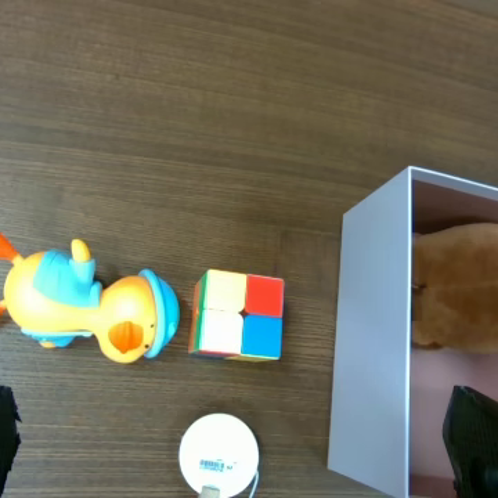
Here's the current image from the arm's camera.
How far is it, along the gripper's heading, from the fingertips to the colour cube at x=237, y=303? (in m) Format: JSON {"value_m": 0.16}
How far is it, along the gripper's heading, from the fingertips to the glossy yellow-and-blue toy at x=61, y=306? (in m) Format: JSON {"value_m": 0.14}
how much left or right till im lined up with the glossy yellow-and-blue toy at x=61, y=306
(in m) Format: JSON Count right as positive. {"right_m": -0.10}
